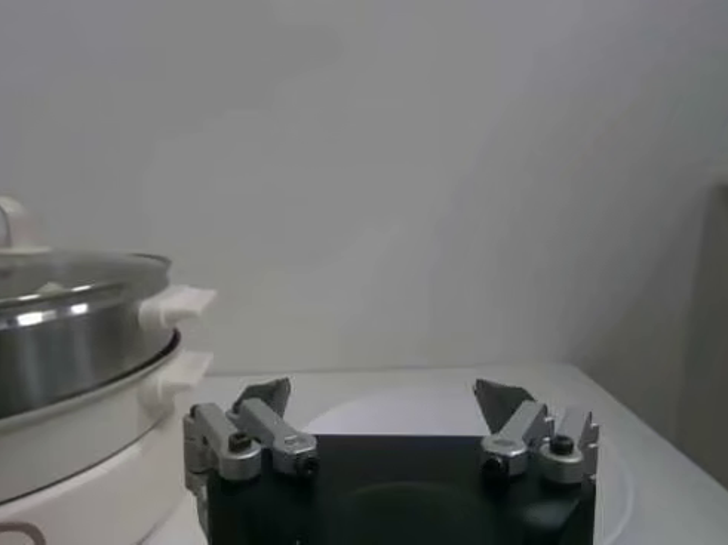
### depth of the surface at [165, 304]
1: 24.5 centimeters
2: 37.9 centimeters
2

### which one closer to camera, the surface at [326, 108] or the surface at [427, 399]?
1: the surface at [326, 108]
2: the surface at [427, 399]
2

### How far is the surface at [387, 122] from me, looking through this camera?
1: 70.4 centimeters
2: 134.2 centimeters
1

